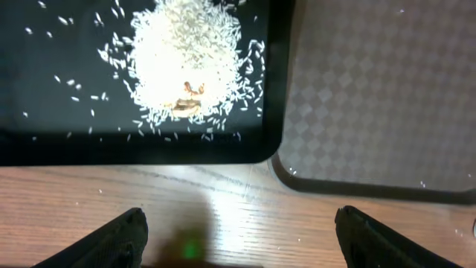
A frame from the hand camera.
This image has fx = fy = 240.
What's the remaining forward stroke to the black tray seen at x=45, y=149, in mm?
121 mm

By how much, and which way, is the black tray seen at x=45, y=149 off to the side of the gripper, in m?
Left by 0.180 m

